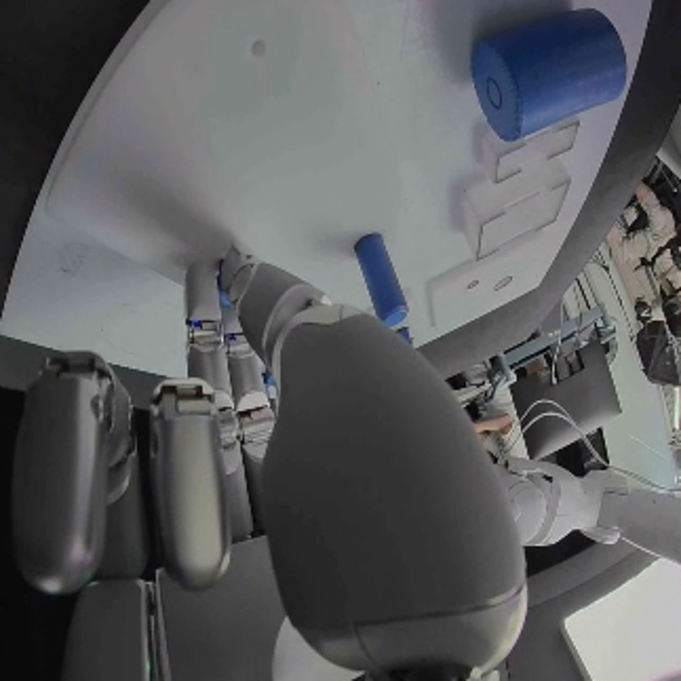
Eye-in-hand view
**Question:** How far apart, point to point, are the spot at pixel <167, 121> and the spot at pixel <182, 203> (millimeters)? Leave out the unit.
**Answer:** 32

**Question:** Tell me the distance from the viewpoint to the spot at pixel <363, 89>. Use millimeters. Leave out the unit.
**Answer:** 92

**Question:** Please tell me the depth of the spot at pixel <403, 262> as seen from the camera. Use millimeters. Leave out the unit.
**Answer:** 201

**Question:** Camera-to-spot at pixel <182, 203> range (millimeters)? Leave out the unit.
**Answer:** 103

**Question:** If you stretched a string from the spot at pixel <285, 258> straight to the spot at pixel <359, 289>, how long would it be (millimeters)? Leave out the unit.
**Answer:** 72

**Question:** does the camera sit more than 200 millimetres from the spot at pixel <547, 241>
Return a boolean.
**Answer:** true

